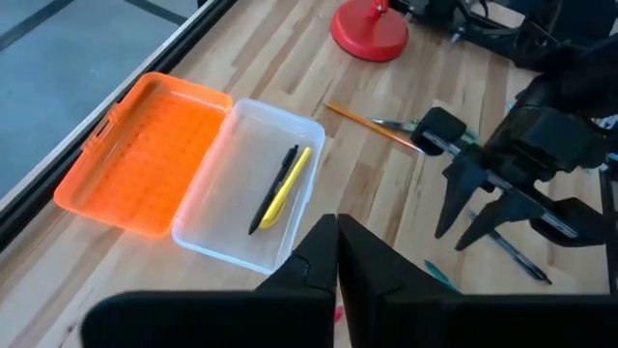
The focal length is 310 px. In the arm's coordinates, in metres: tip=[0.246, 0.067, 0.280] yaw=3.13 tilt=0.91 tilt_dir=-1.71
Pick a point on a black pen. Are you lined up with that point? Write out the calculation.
Black pen: at (275, 187)
Where the gripper would land if lowered vertically: (279, 327)
Offset right in the picture ≈ -0.017 m
Offset up in the picture ≈ 0.169 m
Picture right, in the arm's axes = (cos(yaw), sin(yaw)) = (cos(3.13), sin(3.13)) = (-1.000, 0.012)
Picture up, in the arm's axes = (-sin(yaw), cos(yaw)) = (-0.012, -1.000)
Move = offset right × picture right + offset up × picture up = -0.017 × (-1.000, 0.012) + 0.169 × (-0.012, -1.000) = (0.015, -0.169) m
Goal = tip + move = (0.246, 0.067) + (0.015, -0.169) = (0.261, -0.102) m
Distance to move = √(0.015² + (-0.169)²) = 0.170 m
Lined up (within 0.02 m)? 0.170 ≥ 0.02, so no
